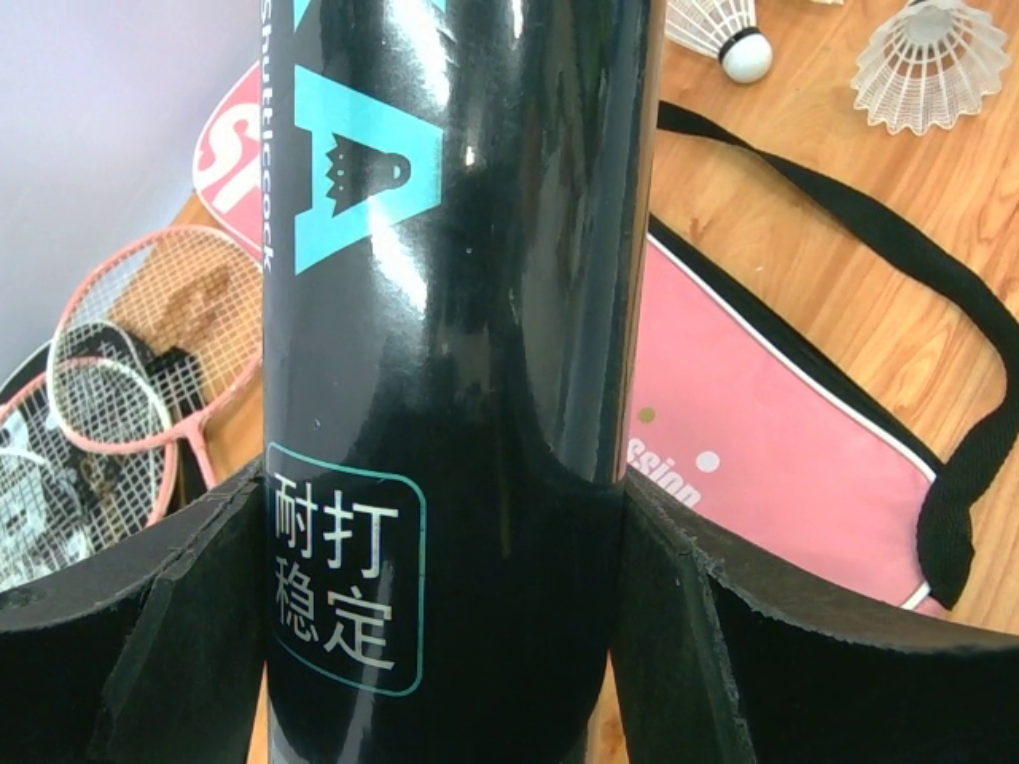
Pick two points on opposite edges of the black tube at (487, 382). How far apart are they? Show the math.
Physical size ≈ 5.4 cm
Opposite edges: (265, 382), (626, 382)
Apparent size = 626 − 265 = 361 px
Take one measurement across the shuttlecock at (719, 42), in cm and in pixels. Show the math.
Physical size ≈ 5.7 cm
Opposite edges: (675, 42), (768, 42)
Apparent size = 768 − 675 = 93 px
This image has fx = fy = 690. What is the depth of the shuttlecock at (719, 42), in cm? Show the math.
Depth = focal length × physical size ÷ apparent size = 690 × 5.7 ÷ 93 = 42.3 cm
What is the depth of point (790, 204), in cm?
36.6
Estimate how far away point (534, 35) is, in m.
0.083
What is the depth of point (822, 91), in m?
0.387
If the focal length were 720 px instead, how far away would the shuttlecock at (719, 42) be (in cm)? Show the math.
Depth = focal length × physical size ÷ apparent size = 720 × 5.7 ÷ 93 = 44.1 cm
